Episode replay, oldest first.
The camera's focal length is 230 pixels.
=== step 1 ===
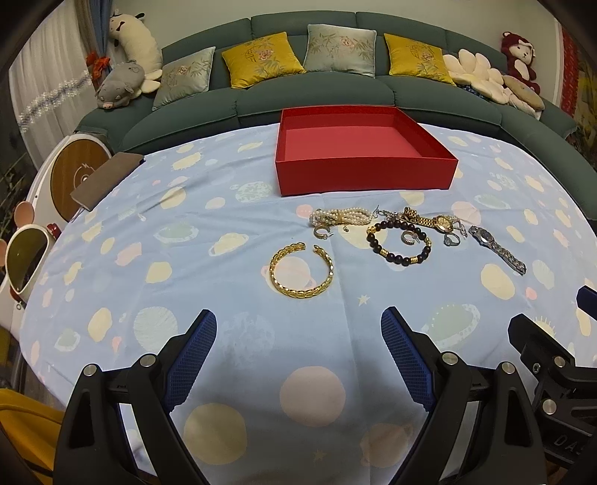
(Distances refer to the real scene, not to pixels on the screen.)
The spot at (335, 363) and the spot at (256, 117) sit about 99.9cm from each other.
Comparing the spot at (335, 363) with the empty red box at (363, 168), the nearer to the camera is the spot at (335, 363).
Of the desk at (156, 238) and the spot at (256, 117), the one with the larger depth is the spot at (256, 117).
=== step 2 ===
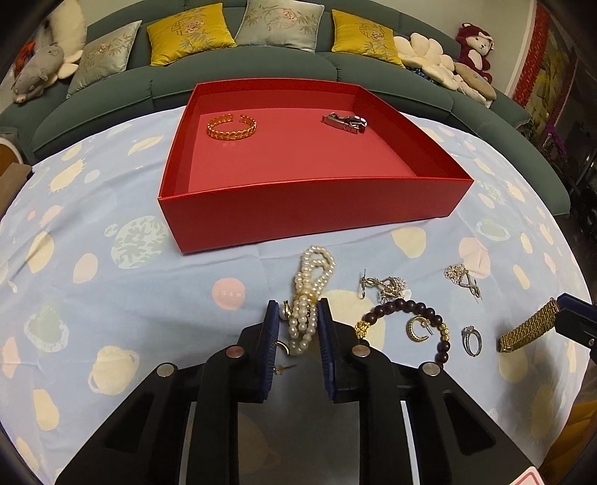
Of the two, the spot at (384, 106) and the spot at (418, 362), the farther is the spot at (384, 106).
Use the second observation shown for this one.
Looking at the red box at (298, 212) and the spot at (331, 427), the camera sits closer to the spot at (331, 427).
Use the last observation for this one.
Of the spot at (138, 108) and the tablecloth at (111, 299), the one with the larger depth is the spot at (138, 108).
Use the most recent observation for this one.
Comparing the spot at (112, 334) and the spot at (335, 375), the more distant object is the spot at (112, 334).
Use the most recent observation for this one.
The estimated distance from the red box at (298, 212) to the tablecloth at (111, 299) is 13.7cm.
